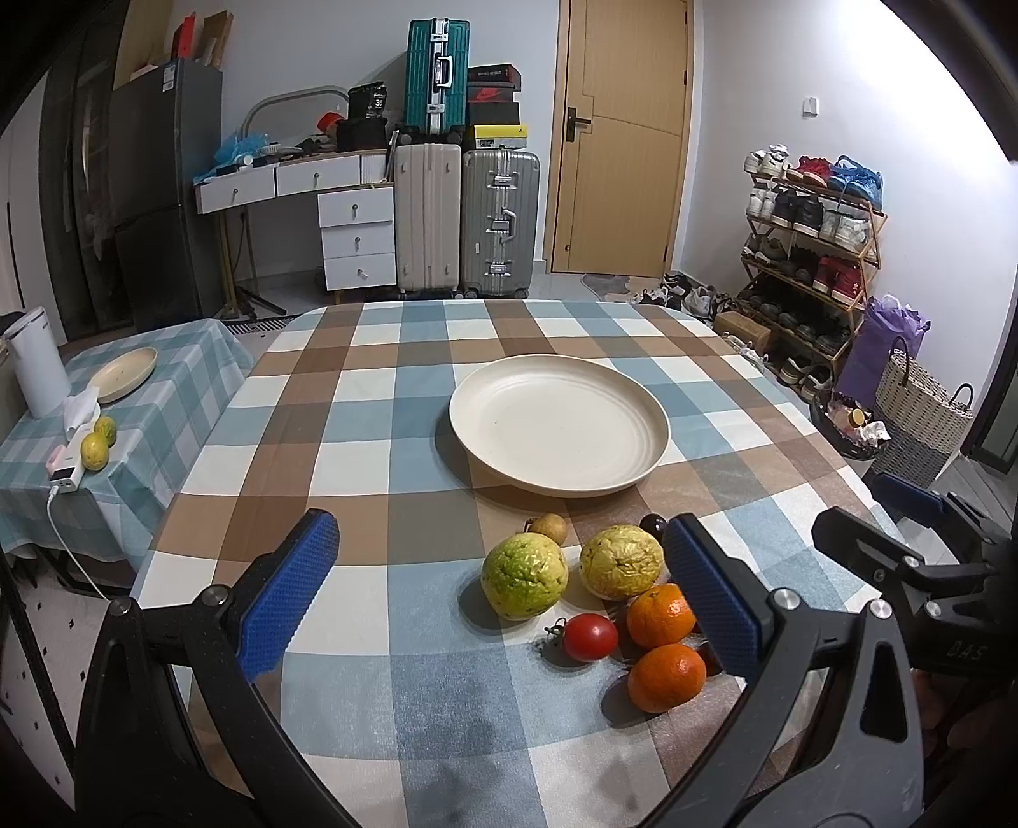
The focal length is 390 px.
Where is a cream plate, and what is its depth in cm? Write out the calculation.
Pixel: (567, 427)
Edge pixels: (449, 409), (668, 442)
Size in the image = √((668 − 449)² + (442 − 409)²) = 221 px
Real size ≈ 22.1 cm
Depth = focal length × real size ÷ size in the image = 390 × 22.1 ÷ 221 = 39.0 cm
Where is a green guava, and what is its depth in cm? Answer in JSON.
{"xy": [525, 573], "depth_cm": 22.3}
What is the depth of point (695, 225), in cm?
258.5
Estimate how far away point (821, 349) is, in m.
1.328
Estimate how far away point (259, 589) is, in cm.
6.6
